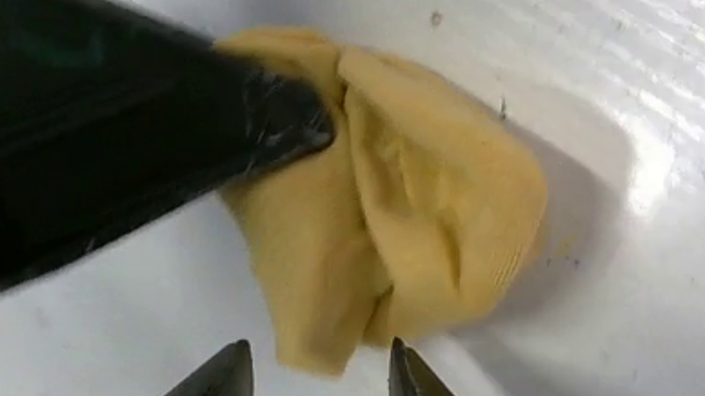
How far are you from the mustard yellow sock @ (395, 233)? Measure from the fingertips.
[A] 3.2 cm
[B] 0.7 cm
[C] 1.5 cm
[A] 3.2 cm
